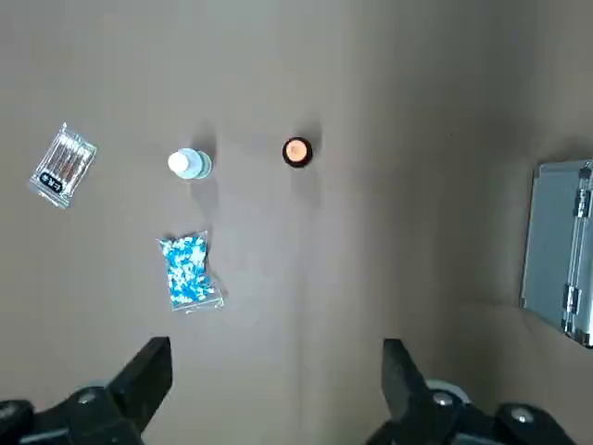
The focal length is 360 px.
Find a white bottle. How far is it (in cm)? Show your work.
Position in the image: (188, 162)
Edge pixels: (189, 148), (189, 178)
Span in the image = 178 - 148 = 30 px
Real span ~ 4.4 cm
Distance from the camera = focal length * real span / span in the image = 360 * 4.4 / 30 = 52.8 cm
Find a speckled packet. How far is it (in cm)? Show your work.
Position in the image: (195, 291)
Edge pixels: (184, 236), (198, 309)
Span in the image = sqrt((198 - 184)**2 + (309 - 236)**2) = 74 px
Real span ~ 13.3 cm
Distance from the camera = focal length * real span / span in the image = 360 * 13.3 / 74 = 64.7 cm
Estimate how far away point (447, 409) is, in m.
0.09
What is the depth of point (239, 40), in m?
0.58
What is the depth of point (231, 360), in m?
0.65
